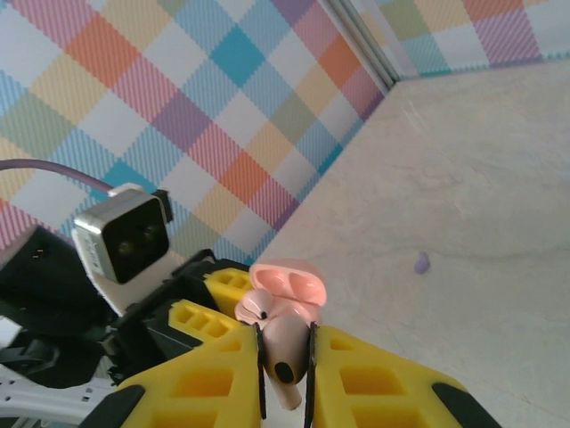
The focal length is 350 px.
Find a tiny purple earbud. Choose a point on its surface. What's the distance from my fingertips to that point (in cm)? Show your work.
Where the fingertips would meet: at (286, 347), depth ~ 9.3 cm
Tiny purple earbud: at (421, 263), depth ~ 46.5 cm
Forward = object depth - fingertip depth = 46.5 - 9.3 = 37.2 cm
Right of the fingertips ~ 18.7 cm
Down from the fingertips ~ 2.9 cm
Distance = sqrt(forward**2 + right**2 + down**2) = sqrt(37.2**2 + 18.7**2 + 2.9**2) = 41.7 cm
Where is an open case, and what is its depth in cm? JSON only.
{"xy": [287, 287], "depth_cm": 18.5}
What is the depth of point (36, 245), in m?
0.24
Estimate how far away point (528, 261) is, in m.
0.38
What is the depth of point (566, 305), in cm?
33.0
